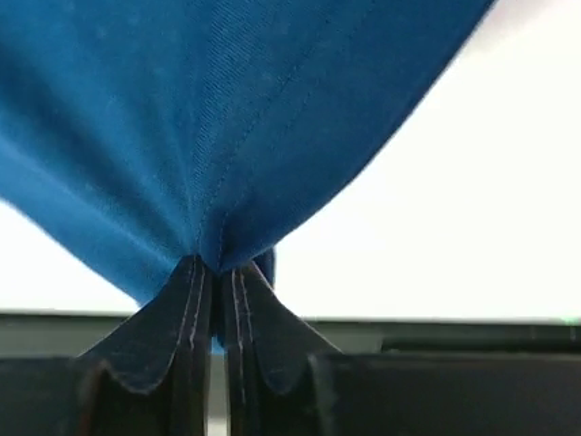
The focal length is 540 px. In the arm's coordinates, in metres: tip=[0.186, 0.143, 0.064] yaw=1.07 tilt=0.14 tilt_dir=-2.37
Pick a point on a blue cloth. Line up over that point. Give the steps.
Blue cloth: at (163, 59)
Spot straight below the gripper: (235, 116)
Error right in the image ≈ -0.017 m
Error up in the image ≈ 0.040 m
Image right, in the arm's axes = (cos(yaw), sin(yaw)) = (cos(1.07), sin(1.07)) = (0.480, 0.877)
Image up, in the arm's axes = (-sin(yaw), cos(yaw)) = (-0.877, 0.480)
Move = error right · image right + error up · image up = -0.017 · (0.480, 0.877) + 0.040 · (-0.877, 0.480) = (-0.043, 0.004) m
New position = tip + move = (0.186, 0.143) + (-0.043, 0.004) = (0.143, 0.147) m
Distance to move = √((-0.043)² + 0.004²) = 0.043 m
Lined up before moving (within 0.02 m)? 0.043 ≥ 0.02, so no
